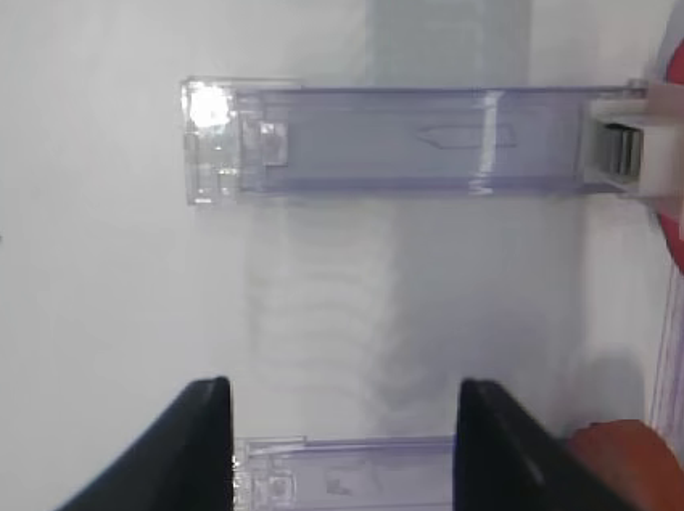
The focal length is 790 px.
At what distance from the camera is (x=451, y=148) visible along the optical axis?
0.26 metres

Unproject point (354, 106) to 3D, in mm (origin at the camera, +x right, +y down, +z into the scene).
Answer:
(4, -48, 250)

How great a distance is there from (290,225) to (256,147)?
0.094 feet

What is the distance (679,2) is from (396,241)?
0.384 feet

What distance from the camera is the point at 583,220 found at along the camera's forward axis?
26.9cm

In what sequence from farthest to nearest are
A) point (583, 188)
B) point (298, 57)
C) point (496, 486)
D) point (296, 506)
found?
point (296, 506), point (583, 188), point (298, 57), point (496, 486)

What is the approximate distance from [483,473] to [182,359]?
0.18 m

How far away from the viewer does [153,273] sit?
26.2cm

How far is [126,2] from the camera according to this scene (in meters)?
0.23

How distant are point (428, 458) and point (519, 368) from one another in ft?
0.15

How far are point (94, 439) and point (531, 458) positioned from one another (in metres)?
0.22

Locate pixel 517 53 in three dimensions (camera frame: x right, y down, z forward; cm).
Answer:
(5.6, -6.4, 24.9)

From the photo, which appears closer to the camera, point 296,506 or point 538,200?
point 538,200

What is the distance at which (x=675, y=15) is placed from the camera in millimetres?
249

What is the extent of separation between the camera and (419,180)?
259mm

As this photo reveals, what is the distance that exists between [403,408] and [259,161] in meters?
0.10

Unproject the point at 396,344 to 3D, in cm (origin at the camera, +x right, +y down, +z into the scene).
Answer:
(1.9, 3.1, 27.7)

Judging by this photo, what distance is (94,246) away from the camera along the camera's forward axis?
0.844ft

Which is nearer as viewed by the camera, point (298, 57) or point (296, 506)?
point (298, 57)

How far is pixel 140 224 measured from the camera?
256 mm

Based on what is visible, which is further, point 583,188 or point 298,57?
point 583,188

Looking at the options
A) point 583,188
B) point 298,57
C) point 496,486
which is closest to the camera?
point 496,486

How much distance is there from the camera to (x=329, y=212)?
260 millimetres
